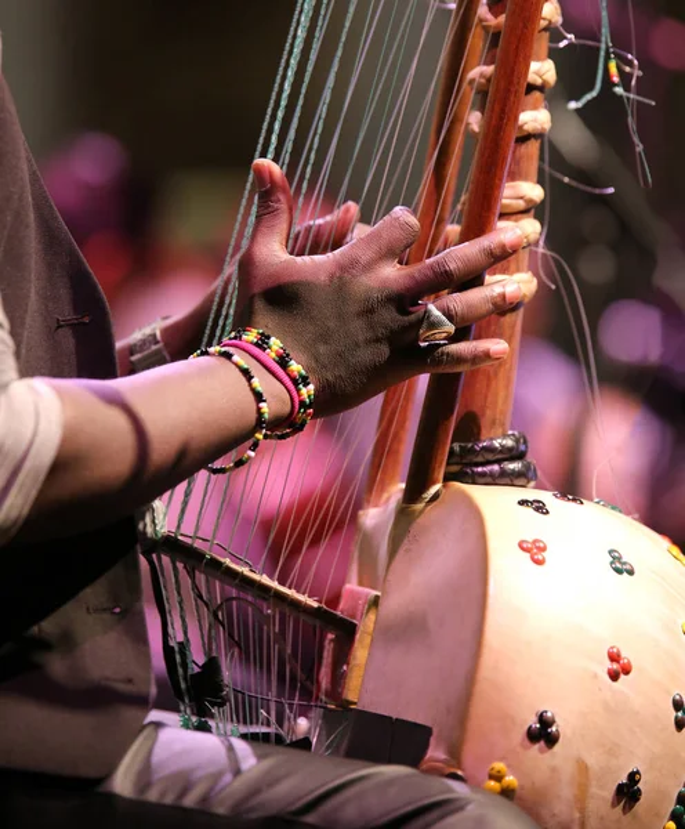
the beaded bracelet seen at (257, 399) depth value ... 0.982 meters
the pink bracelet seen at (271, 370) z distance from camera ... 1.006 meters
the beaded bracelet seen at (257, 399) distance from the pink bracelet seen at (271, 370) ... 0.032 meters
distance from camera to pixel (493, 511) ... 1.174 meters
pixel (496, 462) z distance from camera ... 1.274 meters
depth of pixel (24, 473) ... 0.870 meters
